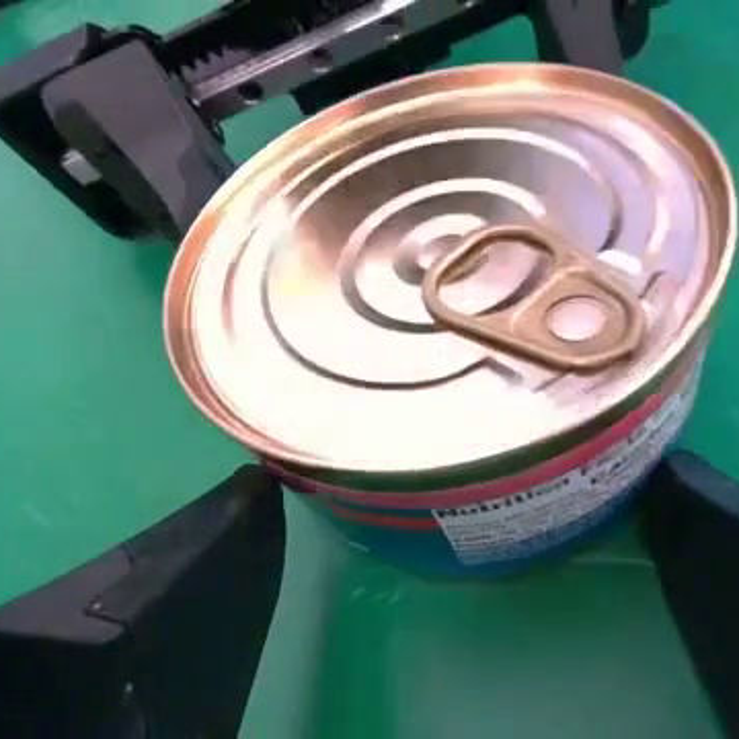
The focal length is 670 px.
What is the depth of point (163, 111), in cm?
15.1
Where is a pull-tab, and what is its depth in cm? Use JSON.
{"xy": [524, 329], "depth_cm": 8.6}
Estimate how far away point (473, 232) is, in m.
0.10
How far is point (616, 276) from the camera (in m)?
0.09
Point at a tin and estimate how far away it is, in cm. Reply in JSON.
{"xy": [450, 269], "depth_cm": 9.5}
